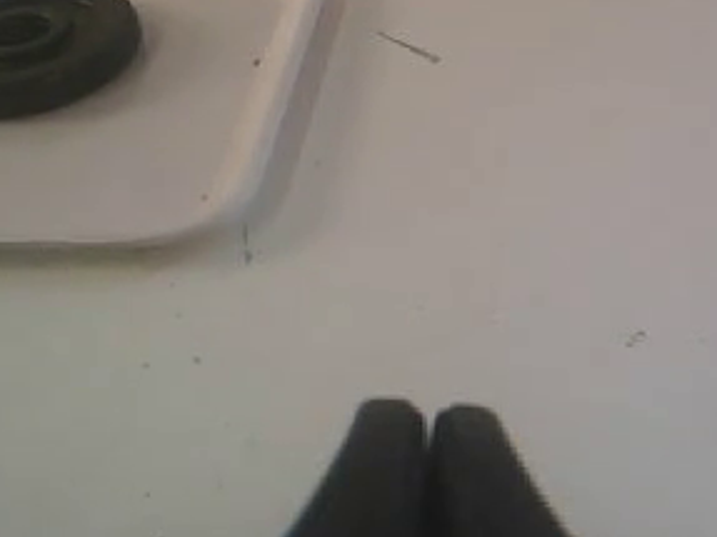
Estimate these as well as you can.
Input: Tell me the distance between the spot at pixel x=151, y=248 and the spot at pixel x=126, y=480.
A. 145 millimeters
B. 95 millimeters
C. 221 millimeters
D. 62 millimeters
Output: B.
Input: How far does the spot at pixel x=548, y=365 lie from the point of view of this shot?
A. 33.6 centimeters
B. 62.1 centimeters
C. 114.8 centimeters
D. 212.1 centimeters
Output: A.
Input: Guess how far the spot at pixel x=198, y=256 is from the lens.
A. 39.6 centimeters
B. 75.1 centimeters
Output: A.
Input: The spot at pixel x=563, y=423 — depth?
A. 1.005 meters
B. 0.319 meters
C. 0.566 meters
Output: B.
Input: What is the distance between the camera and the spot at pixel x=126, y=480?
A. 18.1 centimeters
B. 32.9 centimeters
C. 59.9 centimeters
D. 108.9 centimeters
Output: B.
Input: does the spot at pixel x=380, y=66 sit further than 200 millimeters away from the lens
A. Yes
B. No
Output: A.
